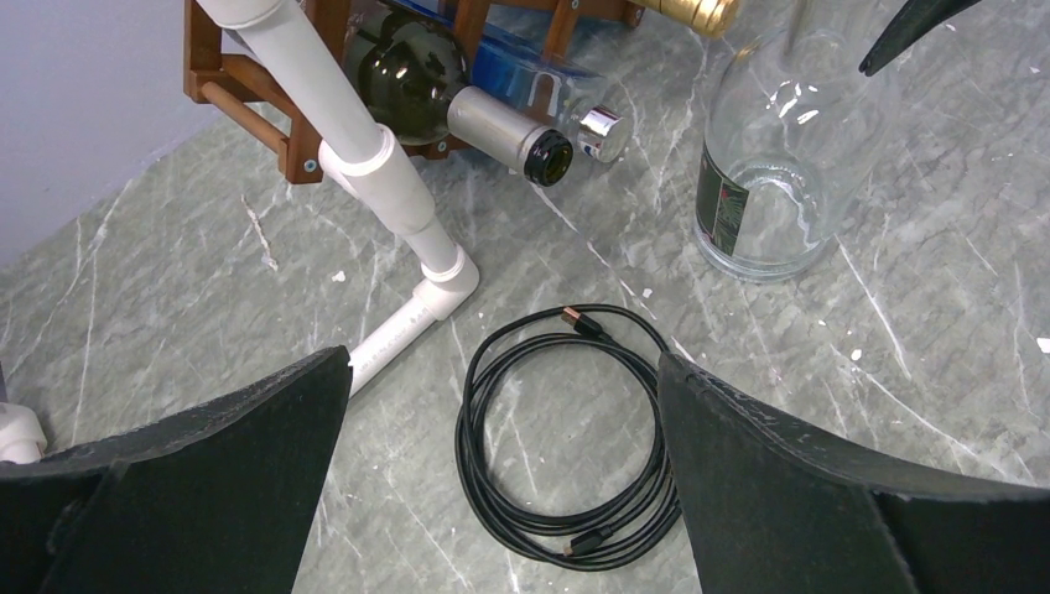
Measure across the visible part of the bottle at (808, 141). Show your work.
Actual size: about 9.0 cm
Edge pixels: (713, 101), (871, 168)
Apparent size = sqrt((871 - 713)^2 + (168 - 101)^2) = 172 px
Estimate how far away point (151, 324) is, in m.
0.488
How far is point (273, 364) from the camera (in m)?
0.445
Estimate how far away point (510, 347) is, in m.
0.404
